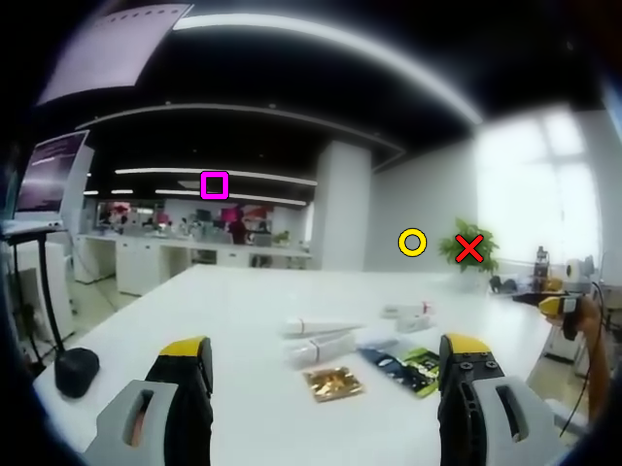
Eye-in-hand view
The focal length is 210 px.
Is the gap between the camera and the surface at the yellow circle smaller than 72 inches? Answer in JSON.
{"answer": false}
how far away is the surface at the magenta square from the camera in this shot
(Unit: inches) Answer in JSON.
{"answer_in": 180.5}
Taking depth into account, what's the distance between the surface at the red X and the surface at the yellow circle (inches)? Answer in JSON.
{"answer_in": 85.2}
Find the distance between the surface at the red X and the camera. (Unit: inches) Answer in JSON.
{"answer_in": 33.5}
